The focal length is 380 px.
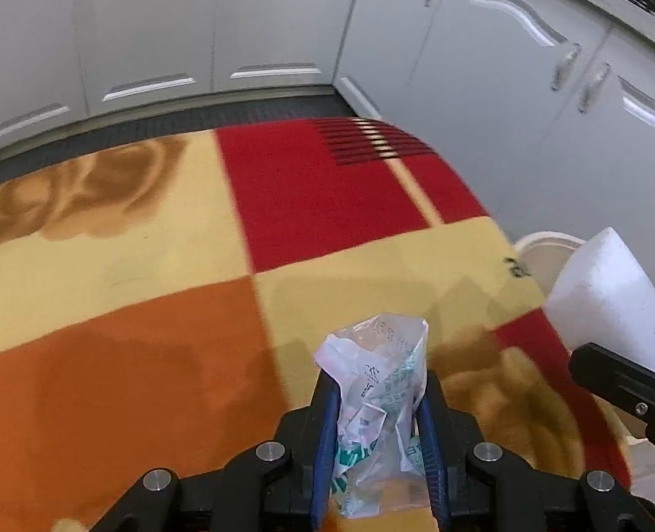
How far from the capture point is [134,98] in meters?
1.099

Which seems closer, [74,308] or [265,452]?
[265,452]

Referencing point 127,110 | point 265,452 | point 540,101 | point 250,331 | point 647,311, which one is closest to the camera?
point 265,452

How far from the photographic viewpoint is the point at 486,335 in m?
0.207

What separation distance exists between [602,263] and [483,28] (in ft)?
2.572

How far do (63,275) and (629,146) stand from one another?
718mm

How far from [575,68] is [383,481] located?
2.321ft

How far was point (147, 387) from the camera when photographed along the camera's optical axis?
0.526 ft

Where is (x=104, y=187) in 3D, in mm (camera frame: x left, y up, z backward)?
(164, 59, -236)

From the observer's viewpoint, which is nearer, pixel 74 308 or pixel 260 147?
pixel 74 308

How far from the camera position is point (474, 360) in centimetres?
19.6

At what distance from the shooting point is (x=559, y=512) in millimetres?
53

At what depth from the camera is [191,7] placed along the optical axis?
92.5 centimetres

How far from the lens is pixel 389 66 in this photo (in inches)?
40.10

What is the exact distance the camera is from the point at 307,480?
68 millimetres

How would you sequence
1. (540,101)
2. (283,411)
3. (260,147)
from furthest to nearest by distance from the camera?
(540,101) > (260,147) > (283,411)

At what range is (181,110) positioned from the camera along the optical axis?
4.005ft

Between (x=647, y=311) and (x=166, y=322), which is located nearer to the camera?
(x=647, y=311)

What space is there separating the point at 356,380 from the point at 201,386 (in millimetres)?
94

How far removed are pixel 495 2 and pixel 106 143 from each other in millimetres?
1195

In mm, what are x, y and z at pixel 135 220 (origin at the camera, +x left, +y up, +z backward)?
(126, 31, -221)

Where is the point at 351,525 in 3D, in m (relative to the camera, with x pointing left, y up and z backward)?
(-0.007, -0.112, -0.135)

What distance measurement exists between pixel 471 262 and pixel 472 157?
0.659 meters
